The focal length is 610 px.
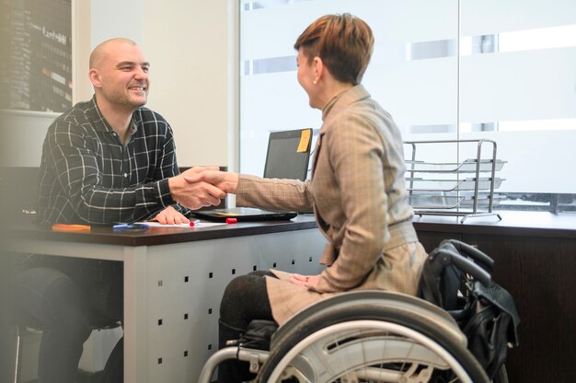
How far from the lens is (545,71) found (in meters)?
2.60

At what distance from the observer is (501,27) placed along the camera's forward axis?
2.71m

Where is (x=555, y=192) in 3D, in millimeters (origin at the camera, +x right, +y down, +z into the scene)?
(1137, 6, 2584)

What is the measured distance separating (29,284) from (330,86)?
930 mm

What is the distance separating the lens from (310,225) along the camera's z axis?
6.59 ft

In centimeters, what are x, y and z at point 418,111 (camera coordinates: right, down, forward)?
(64, -39, 298)

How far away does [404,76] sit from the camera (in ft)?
9.91

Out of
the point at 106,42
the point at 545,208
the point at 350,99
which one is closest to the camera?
the point at 350,99

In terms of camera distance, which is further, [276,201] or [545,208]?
[545,208]

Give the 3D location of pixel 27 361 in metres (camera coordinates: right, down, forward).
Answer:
(-1.00, 0.65, 2.33)

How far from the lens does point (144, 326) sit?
4.77 ft

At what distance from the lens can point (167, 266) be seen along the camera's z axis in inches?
59.7

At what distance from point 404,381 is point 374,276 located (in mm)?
221

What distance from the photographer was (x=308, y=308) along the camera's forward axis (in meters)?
1.20

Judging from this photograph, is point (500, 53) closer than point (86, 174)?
No

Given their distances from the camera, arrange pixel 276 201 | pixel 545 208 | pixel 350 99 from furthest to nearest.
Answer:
pixel 545 208 > pixel 276 201 > pixel 350 99

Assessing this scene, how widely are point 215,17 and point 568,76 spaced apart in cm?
190

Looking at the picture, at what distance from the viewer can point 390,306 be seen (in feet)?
3.72

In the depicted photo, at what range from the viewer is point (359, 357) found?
1.19m

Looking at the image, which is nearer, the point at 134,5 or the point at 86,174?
the point at 86,174

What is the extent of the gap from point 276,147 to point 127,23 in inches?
57.3

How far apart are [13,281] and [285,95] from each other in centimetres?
316

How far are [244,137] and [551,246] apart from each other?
2.09 meters
